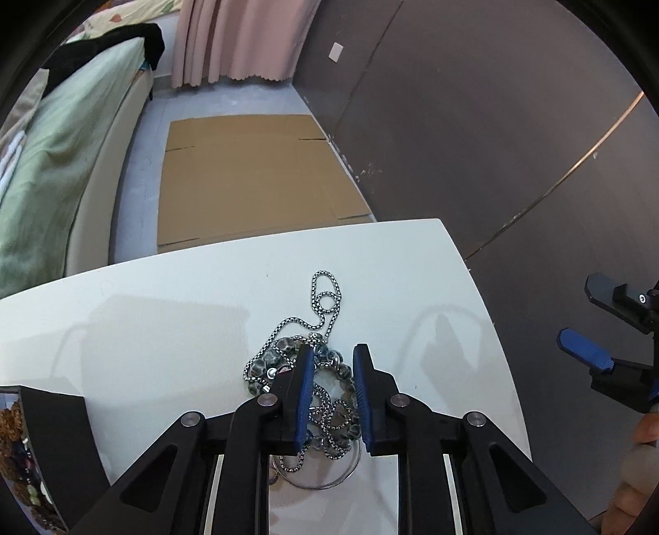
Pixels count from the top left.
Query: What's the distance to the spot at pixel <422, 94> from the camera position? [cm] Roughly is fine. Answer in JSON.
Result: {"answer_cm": 52}
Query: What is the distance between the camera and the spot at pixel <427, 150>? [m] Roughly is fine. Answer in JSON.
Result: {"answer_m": 0.58}
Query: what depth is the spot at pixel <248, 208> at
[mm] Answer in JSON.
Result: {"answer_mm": 700}
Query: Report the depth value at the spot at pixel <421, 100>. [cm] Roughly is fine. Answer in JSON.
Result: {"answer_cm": 53}
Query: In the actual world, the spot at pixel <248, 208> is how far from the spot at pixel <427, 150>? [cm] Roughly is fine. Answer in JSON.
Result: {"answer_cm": 54}
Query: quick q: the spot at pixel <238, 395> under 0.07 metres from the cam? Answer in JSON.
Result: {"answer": false}
